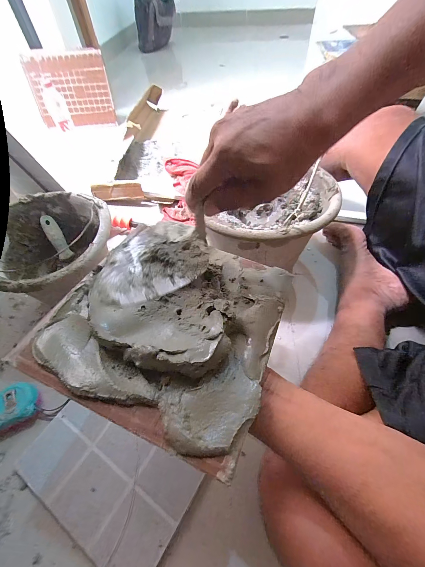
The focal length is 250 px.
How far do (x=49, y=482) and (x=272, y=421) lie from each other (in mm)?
358

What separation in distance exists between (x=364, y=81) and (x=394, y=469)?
323 millimetres

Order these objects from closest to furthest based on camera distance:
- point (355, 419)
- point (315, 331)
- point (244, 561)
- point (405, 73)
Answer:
point (405, 73)
point (355, 419)
point (244, 561)
point (315, 331)

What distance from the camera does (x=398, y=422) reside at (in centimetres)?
28.8

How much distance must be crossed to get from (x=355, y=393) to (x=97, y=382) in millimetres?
303

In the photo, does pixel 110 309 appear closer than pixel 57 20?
Yes

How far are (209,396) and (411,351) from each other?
0.355 metres

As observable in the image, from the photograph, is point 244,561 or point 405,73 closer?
point 405,73

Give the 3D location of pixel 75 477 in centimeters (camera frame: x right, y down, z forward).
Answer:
(-20.2, 28.5, 36.9)

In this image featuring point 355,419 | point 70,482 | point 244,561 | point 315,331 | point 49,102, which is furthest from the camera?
point 49,102

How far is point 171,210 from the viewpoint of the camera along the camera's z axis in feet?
2.306

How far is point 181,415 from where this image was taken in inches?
8.92

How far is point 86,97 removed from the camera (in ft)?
3.413

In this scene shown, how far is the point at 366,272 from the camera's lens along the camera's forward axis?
0.498m

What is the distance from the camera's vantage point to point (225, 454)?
8.51 inches

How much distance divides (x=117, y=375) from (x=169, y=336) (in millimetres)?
63

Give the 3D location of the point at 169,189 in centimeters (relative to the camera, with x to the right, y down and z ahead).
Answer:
(-13.2, -28.9, 77.3)

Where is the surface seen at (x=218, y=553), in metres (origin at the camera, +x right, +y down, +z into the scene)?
(0.008, 0.349, 0.324)

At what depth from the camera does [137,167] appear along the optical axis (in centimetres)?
85.8

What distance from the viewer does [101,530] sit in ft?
1.095

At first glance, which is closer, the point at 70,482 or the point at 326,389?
the point at 326,389

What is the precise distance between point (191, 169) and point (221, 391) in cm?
69.4

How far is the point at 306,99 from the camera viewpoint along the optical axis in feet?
0.684
